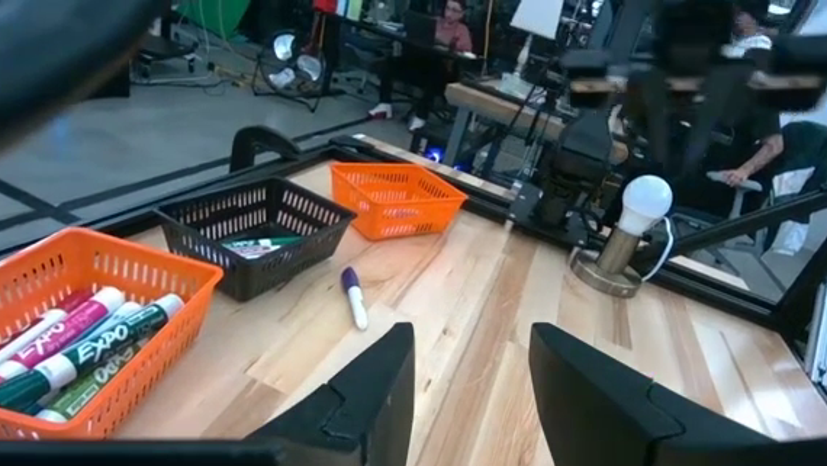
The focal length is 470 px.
how far in front of the tool tip is the blue-capped marker, along the approach
(A) 19.2 cm (B) 11.0 cm (C) 6.3 cm (D) 33.4 cm
=> D
How far must the arm move sideways so the gripper is aligned with the blue-capped marker?
(A) 9.5 cm to the left (B) 9.5 cm to the right
=> A
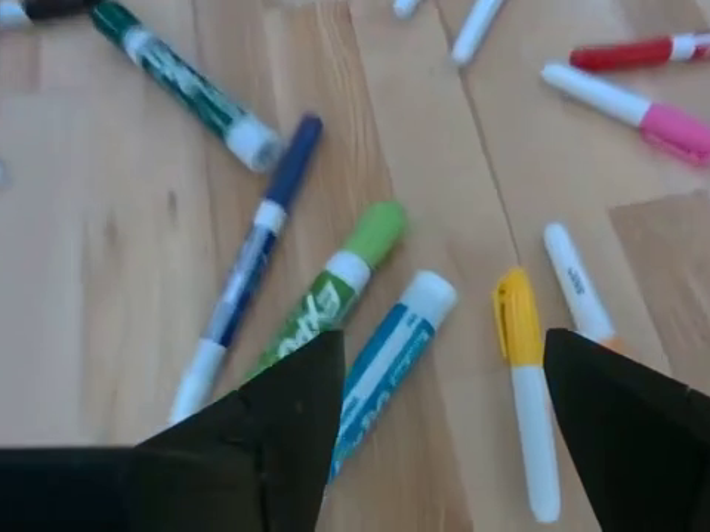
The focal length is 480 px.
how far in front of the tool tip is the blue-capped white marker seen at x=394, y=348, along the approach
(A) 5.1 cm (B) 10.1 cm
=> A
How far must the arm move sideways so the gripper is aligned with the blue-capped white marker seen at x=394, y=348?
=> 1.4 cm to the left
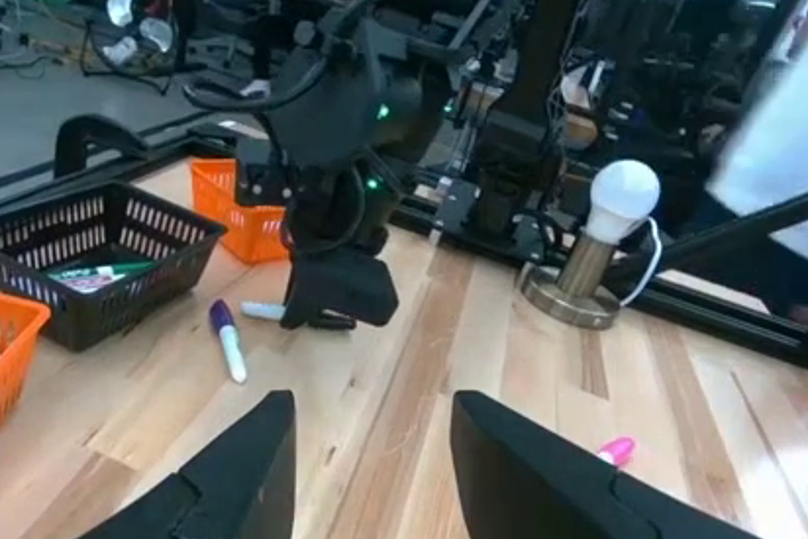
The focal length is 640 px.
how far in front of the tool tip is the orange basket seen at x=253, y=222, along the approach
(A) 42.9 cm (B) 9.3 cm (C) 20.0 cm (D) 92.2 cm
=> A
How far must the arm move sideways so the gripper is aligned with the orange basket seen at x=253, y=222?
(A) 6.9 cm to the left (B) 6.9 cm to the right
=> A
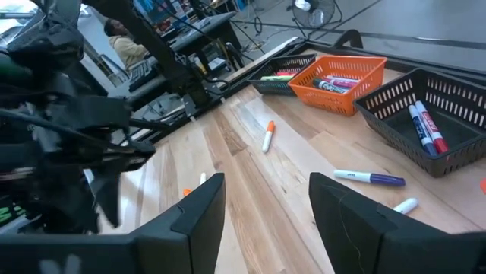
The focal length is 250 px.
how far in front of the tool tip is the orange-capped marker seen at x=270, y=128, along the approach
(A) 69.6 cm (B) 38.0 cm
=> B
How far must the arm move sideways so the gripper is aligned with the orange-capped marker seen at x=270, y=128?
(A) 4.3 cm to the right (B) 4.3 cm to the left
=> A
